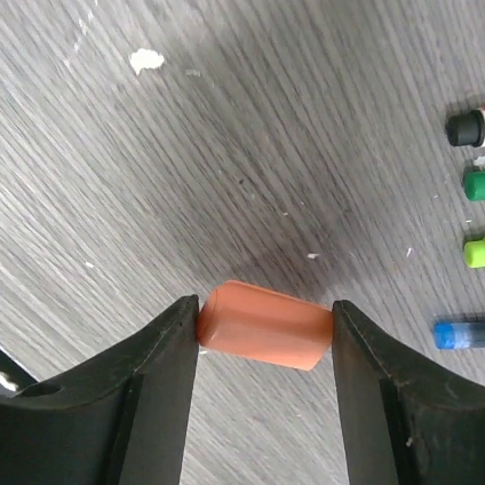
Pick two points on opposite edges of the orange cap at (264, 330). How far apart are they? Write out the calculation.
Real size ≈ 2.3 cm
Opposite edges: (257, 361), (275, 291)
Size in the image = √((275 − 257)² + (361 − 291)²) = 72 px
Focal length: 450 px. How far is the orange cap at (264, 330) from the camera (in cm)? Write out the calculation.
Distance = focal length × real size ÷ size in the image = 450 × 2.3 ÷ 72 = 14.4 cm
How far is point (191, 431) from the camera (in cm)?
20.5
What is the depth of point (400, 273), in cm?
16.0
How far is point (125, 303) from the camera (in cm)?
16.6
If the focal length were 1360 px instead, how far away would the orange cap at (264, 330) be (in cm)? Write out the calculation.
Distance = focal length × real size ÷ size in the image = 1360 × 2.3 ÷ 72 = 43.4 cm
